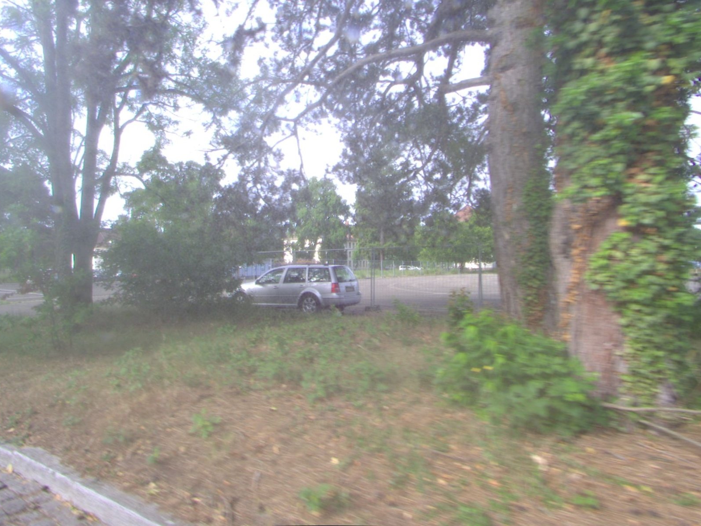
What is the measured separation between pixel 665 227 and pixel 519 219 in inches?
100

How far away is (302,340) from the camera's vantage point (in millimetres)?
6554

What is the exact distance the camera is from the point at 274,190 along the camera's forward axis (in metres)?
9.84

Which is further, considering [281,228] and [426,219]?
[426,219]

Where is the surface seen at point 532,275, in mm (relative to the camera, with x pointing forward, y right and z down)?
(5229, 2139, 152)

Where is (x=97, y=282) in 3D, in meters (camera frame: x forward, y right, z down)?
(9.04, -5.51, 0.41)

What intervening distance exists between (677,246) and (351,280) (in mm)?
9661

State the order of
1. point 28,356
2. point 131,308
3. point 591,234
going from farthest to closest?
1. point 131,308
2. point 28,356
3. point 591,234

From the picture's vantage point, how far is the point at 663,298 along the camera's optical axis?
116 inches

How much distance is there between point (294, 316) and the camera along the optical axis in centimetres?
1081

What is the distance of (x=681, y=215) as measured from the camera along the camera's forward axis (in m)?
2.95

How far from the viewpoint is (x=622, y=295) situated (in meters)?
2.95

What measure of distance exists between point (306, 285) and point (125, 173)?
17.9ft

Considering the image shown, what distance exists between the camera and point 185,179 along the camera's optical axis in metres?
8.81

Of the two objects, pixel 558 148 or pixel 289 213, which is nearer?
pixel 558 148

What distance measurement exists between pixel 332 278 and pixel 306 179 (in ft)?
9.79

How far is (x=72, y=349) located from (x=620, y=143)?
7.38 meters

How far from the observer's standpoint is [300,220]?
11.5 m

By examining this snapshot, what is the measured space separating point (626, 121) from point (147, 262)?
895 cm

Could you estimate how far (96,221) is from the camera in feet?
26.8

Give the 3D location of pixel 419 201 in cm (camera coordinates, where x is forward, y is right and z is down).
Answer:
(1236, 193, -166)

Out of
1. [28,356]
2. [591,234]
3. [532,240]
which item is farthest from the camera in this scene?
[28,356]

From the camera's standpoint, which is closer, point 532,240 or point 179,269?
point 532,240
